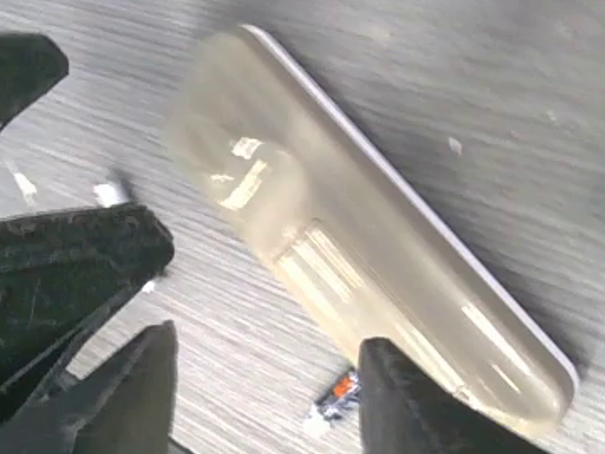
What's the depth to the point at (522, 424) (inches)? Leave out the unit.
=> 7.8
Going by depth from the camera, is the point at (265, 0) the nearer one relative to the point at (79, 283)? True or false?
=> false
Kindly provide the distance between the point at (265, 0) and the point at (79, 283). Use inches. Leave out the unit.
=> 3.6
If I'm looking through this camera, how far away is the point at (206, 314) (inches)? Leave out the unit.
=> 10.4
